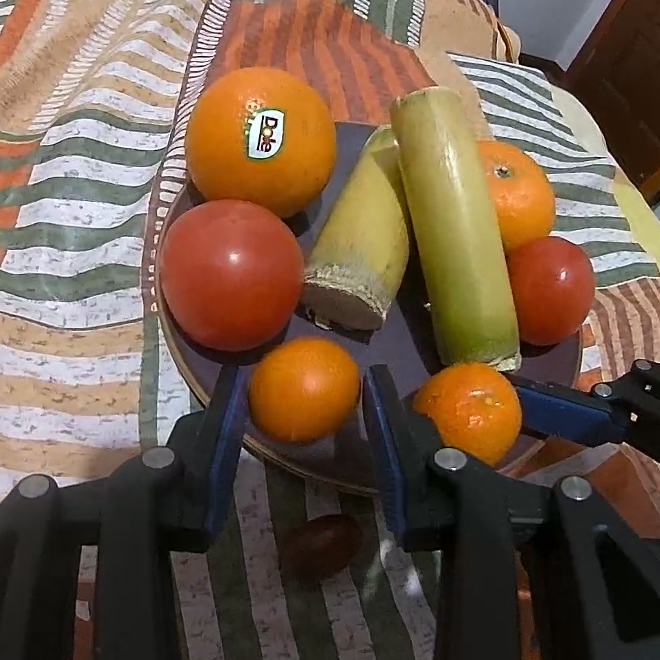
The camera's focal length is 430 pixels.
Between saying the tomato-like fruit located at <229, 259> is on the photo's right and saying it is on the photo's left, which is accurate, the first or the second? the second
Would panning the wrist camera slightly left bring the tomato-like fruit located at <229, 259> nearer the image centre? yes
